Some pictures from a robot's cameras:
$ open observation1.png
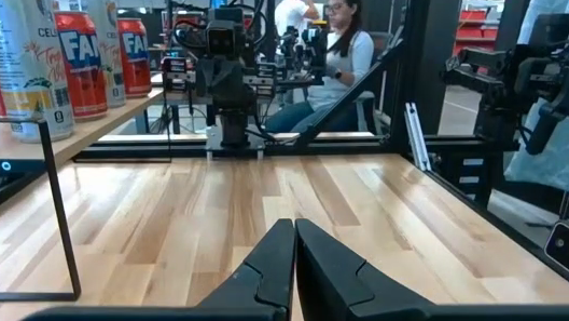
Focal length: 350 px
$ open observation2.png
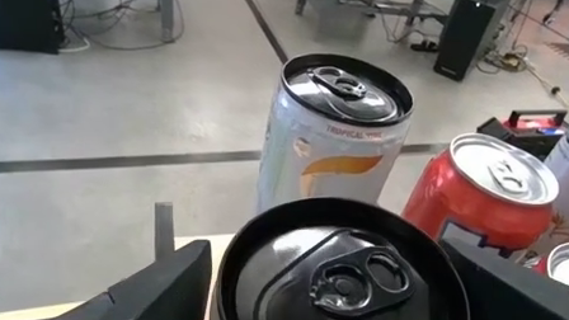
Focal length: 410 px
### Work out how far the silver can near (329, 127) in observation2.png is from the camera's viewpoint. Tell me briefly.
Maybe 0.147 meters.

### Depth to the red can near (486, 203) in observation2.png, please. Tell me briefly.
Approximately 0.186 meters.

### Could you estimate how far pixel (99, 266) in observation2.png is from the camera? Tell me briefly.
1.391 meters, roughly.

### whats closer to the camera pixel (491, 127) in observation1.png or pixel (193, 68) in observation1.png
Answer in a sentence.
Pixel (193, 68) in observation1.png is nearer the lens.

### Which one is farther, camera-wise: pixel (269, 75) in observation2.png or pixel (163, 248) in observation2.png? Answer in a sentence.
That's pixel (269, 75) in observation2.png.

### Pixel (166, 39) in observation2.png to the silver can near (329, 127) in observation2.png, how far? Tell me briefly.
About 2.956 meters apart.

